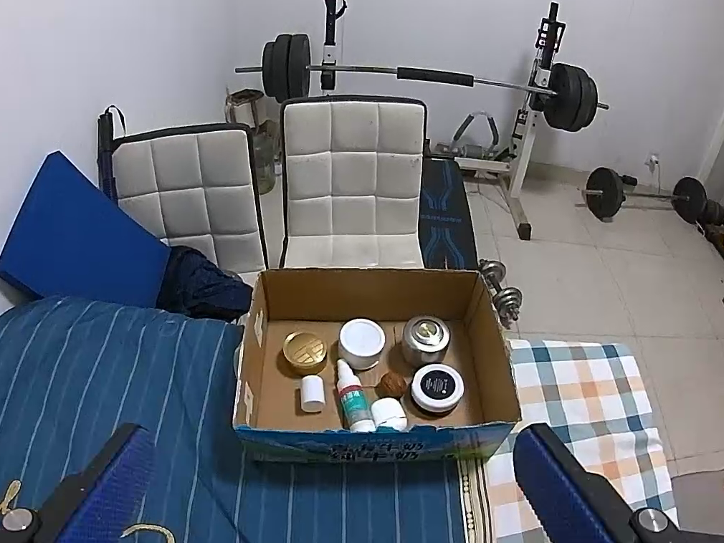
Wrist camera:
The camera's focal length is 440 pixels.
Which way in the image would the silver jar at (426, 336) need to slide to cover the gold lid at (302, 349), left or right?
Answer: left
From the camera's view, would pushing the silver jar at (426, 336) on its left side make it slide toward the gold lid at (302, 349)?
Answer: no
